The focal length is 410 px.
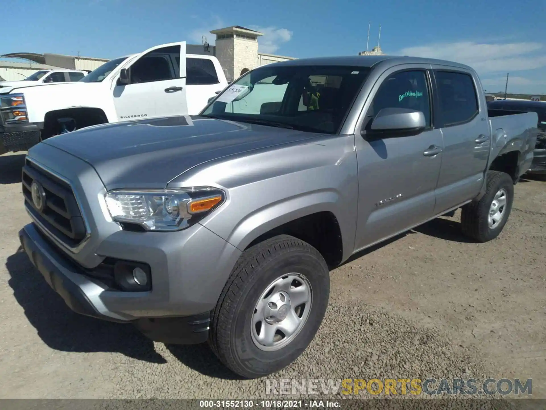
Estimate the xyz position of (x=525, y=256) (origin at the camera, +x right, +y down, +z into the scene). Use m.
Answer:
(2.73, 0.55, 4.41)

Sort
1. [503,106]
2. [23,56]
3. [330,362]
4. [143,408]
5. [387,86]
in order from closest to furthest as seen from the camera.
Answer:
1. [143,408]
2. [330,362]
3. [387,86]
4. [503,106]
5. [23,56]

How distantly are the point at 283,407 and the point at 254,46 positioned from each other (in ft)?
115

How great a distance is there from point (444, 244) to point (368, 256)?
1051mm

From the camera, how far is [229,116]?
3.47m

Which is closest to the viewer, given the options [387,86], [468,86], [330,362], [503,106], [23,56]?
[330,362]

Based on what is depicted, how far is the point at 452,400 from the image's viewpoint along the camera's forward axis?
237 centimetres

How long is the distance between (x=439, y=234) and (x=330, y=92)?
2740 mm

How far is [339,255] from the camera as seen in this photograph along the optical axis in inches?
110

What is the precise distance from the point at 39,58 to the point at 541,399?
54.0 meters

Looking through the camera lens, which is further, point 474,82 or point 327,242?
point 474,82

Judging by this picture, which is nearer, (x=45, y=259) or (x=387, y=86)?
(x=45, y=259)

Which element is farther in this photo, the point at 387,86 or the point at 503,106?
the point at 503,106

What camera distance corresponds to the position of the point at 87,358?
259 cm

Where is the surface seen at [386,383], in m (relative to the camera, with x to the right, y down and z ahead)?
(0.69, 1.08, 2.47)

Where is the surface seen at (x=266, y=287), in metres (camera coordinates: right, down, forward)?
(-0.04, 0.46, 2.27)

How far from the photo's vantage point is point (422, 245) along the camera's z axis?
463 centimetres

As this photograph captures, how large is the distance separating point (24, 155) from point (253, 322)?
322 inches

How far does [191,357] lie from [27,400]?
3.02 feet

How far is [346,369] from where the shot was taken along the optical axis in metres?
2.56

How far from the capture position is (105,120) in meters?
6.57

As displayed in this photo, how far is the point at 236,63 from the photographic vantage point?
32.9m

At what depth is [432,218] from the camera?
3.75 metres
